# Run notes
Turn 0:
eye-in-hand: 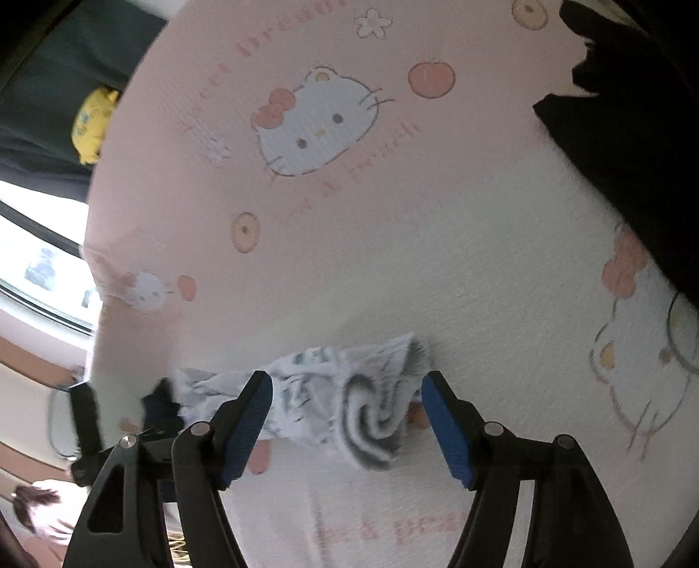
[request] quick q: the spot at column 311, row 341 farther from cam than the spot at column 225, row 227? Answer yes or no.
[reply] no
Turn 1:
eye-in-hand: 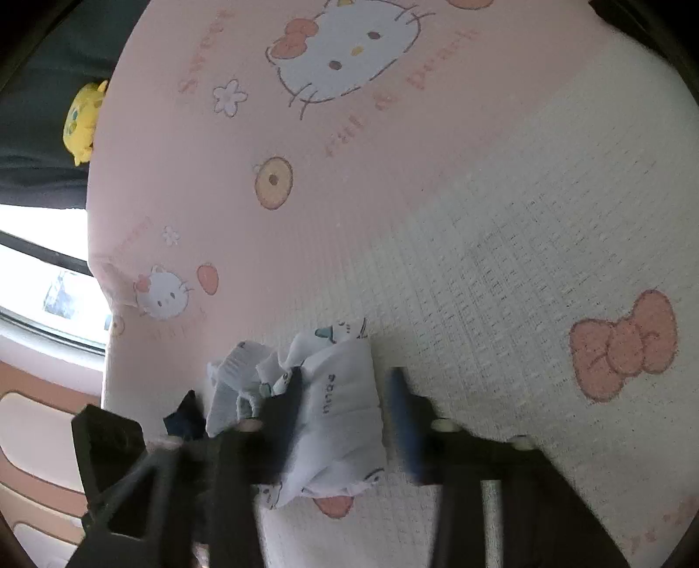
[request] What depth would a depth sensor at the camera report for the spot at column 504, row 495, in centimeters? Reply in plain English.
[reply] Its depth is about 5 centimetres.
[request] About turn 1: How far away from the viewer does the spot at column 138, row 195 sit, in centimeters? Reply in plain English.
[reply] About 36 centimetres.
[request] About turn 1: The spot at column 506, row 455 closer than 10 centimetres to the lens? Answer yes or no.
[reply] yes
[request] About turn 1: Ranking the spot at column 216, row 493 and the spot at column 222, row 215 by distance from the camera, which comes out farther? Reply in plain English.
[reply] The spot at column 222, row 215 is deeper.
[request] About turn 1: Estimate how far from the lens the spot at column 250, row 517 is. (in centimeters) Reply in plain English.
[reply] Close to 4 centimetres.
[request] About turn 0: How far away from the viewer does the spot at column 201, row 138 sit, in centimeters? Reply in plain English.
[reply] 33 centimetres from the camera.
